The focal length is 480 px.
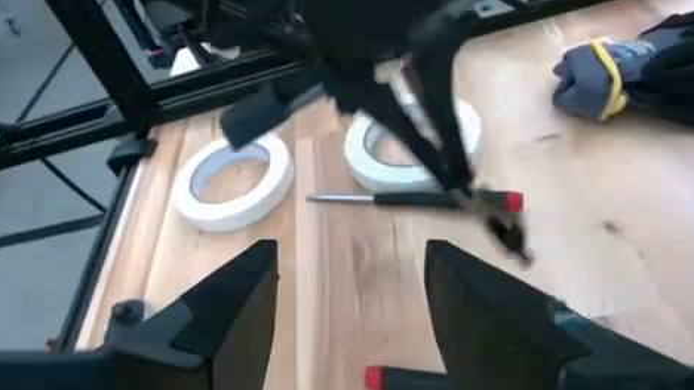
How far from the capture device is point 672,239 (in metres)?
0.312

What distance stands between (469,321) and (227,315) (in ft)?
0.139

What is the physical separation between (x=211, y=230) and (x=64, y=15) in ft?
0.881

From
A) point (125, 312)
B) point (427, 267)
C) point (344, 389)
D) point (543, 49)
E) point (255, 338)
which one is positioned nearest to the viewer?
point (255, 338)

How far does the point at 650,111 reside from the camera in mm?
377

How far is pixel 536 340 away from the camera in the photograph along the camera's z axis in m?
0.067

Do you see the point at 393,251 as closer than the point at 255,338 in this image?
No

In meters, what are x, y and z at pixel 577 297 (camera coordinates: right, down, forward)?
(0.137, 0.061, 0.301)

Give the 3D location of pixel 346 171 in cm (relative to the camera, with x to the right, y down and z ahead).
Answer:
(-0.2, -2.1, 42.6)

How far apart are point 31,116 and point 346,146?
285.0 cm

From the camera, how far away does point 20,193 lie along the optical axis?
2.118 metres

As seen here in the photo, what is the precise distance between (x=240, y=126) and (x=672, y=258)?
0.873 ft

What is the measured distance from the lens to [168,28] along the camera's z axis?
2.340m

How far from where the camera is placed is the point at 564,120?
40.1cm

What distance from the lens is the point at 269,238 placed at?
39.4 centimetres

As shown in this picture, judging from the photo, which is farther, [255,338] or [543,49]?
[543,49]

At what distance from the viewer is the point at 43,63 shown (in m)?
3.039

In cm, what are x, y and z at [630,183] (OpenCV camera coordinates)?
(19.5, -0.9, 34.7)

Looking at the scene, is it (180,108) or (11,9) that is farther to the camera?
(11,9)

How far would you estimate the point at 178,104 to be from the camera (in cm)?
54.7

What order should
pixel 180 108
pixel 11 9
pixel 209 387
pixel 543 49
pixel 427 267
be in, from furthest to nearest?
1. pixel 11 9
2. pixel 180 108
3. pixel 543 49
4. pixel 427 267
5. pixel 209 387

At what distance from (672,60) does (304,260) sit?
30.7 cm

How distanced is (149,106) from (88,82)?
2.560m
